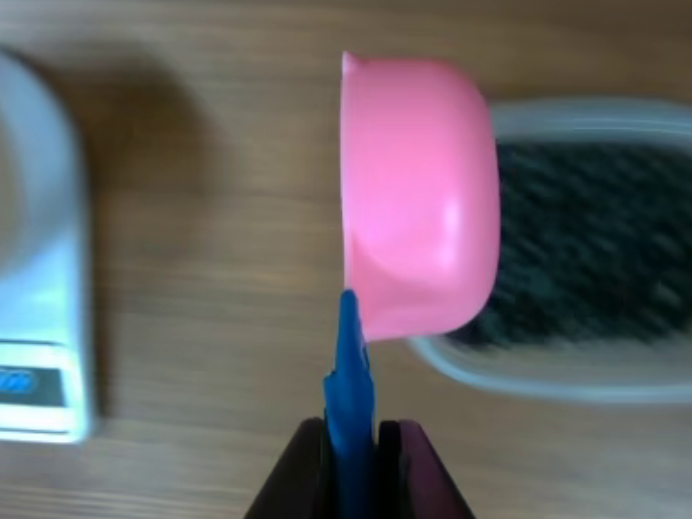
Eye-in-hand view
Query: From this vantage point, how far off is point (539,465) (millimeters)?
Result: approximately 330 millimeters
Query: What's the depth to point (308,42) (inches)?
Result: approximately 12.0 inches
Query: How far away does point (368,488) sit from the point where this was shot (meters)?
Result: approximately 0.079 meters
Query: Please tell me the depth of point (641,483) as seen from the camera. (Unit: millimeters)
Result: approximately 326 millimeters
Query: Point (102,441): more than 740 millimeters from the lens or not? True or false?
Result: false
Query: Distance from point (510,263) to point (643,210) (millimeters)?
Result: approximately 67 millimeters
